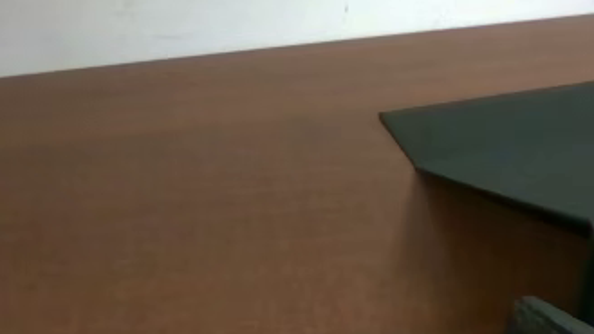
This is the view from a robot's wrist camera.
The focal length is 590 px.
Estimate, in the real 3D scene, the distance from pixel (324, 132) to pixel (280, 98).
0.072 m
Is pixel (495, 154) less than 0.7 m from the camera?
Yes
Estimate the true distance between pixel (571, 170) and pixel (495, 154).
0.064 m
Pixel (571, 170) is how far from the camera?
0.391 m
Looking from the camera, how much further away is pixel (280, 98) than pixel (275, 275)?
0.185 m
